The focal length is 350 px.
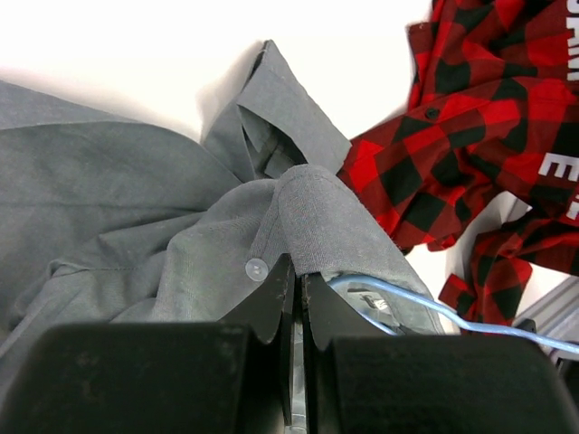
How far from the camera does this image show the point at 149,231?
24.7cm

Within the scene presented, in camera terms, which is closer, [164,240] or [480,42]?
[164,240]

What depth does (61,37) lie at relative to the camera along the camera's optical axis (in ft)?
0.75

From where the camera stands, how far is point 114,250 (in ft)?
0.76

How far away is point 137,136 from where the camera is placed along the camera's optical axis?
0.24 m

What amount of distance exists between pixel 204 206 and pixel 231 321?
206mm

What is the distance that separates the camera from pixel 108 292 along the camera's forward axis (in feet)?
0.74

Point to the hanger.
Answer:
(407, 298)

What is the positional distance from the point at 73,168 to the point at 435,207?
32.9cm

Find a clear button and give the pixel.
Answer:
(256, 268)

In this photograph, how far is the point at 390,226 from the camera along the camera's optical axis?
1.225 ft

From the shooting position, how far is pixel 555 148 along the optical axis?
0.39m

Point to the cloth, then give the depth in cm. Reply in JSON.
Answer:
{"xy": [312, 212], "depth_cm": 13.4}

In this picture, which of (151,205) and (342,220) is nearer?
(342,220)

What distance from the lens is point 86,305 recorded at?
0.21 meters

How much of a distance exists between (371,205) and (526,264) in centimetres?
24.8

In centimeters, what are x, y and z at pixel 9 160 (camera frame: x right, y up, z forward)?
(-17.9, 3.6, 21.9)

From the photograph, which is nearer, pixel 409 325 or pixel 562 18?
pixel 409 325

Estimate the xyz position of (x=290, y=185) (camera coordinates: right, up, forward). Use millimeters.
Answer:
(-1, 13, 146)

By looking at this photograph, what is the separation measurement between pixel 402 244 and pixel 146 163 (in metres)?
0.26
